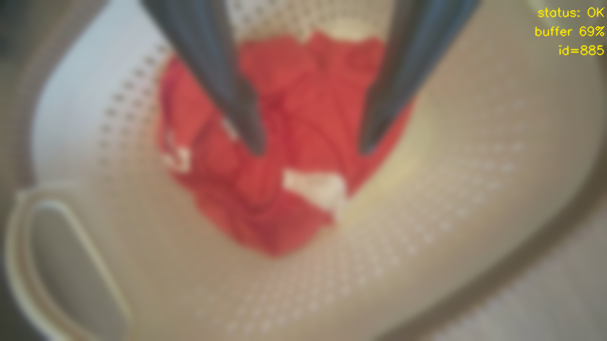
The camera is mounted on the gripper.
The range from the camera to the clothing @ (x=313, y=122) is 23.0cm.
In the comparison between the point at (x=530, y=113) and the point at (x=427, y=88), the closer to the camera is the point at (x=530, y=113).
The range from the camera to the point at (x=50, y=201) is 13.1cm.
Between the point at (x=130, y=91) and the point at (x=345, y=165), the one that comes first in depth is the point at (x=130, y=91).
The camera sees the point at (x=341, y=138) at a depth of 22.6cm.
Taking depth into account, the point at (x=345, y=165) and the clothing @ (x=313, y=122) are 5.3cm apart.
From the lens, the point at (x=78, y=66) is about 13.9cm away.
